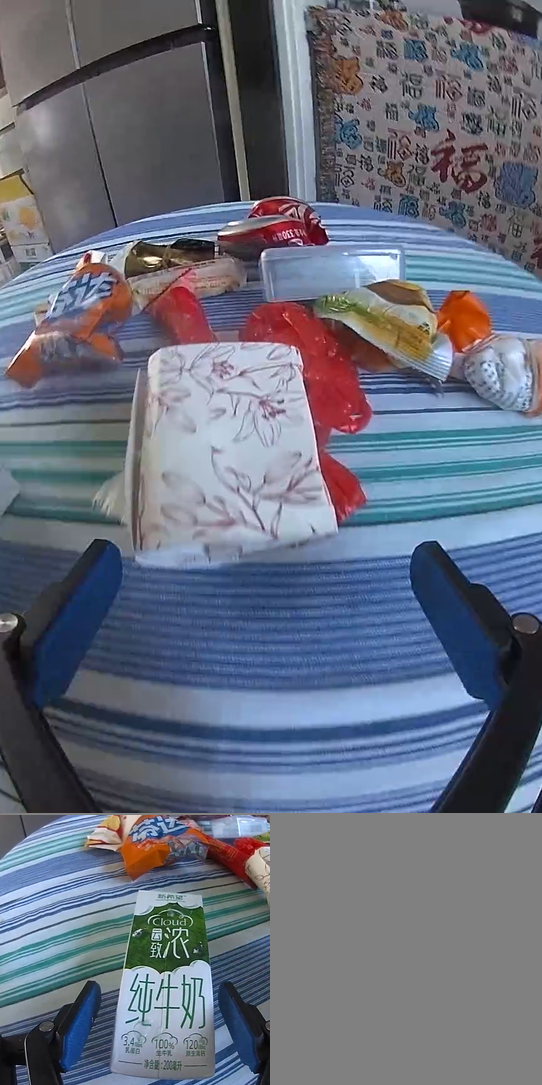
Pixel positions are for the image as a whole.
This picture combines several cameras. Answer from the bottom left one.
Q: How wide should I open the fingers to get around the milk carton at (165, 987)?
A: Approx. 0.051m
Q: Please report the distance between the lens and the milk carton at (165, 987).
A: Approx. 0.110m
